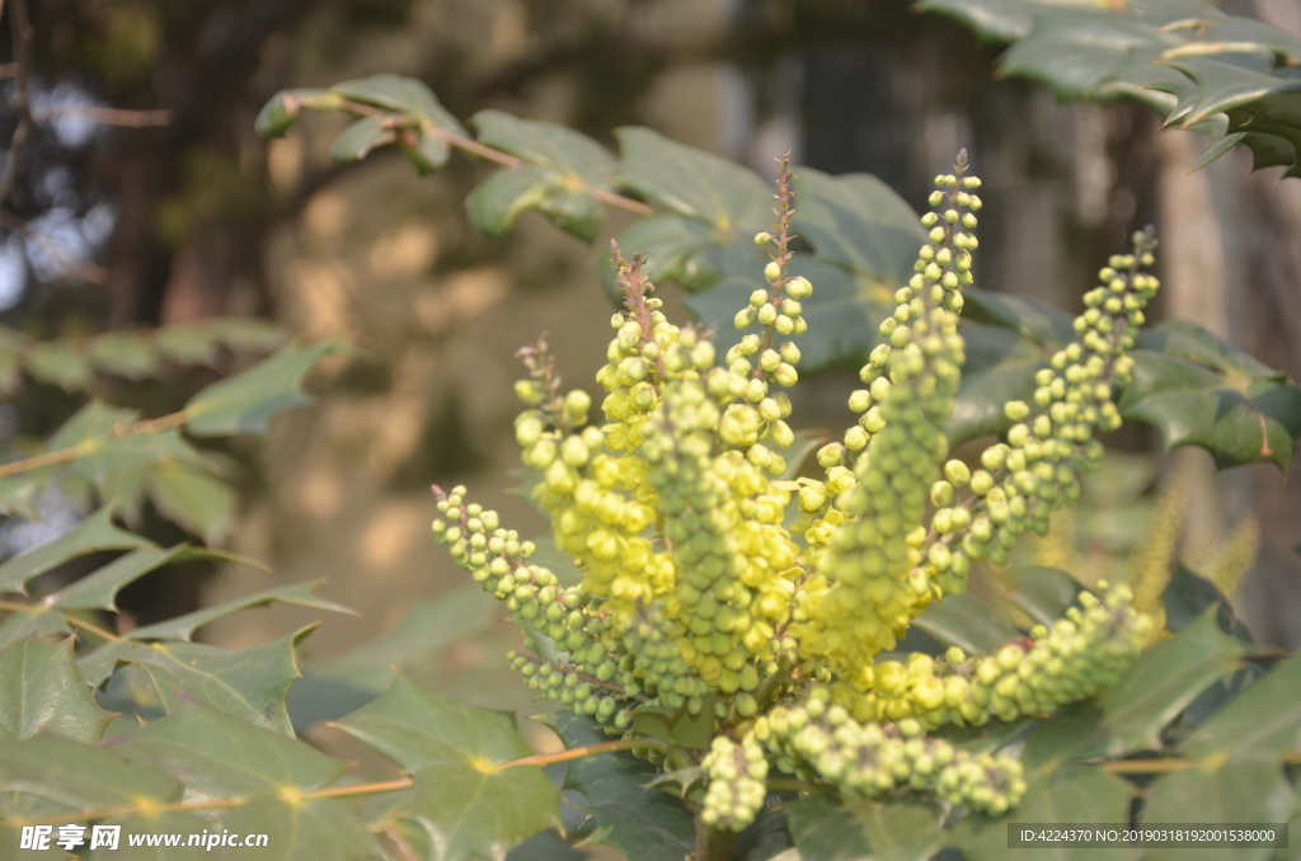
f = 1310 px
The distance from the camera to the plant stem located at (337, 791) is 28 cm.
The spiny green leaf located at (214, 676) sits 34 cm from the camera.
